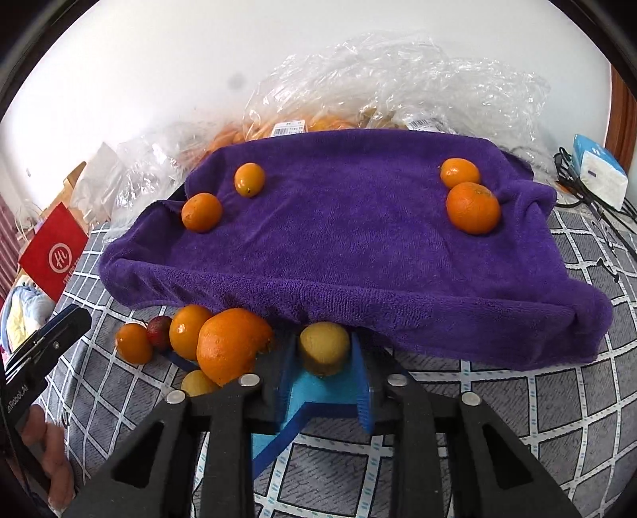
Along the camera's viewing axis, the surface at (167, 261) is 19 cm out.
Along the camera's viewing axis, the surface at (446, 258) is 14 cm out.
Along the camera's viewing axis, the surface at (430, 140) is 21 cm out.
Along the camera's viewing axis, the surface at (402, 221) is 17 cm out.
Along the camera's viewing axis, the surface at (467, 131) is 22 cm out.
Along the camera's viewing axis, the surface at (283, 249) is 17 cm out.
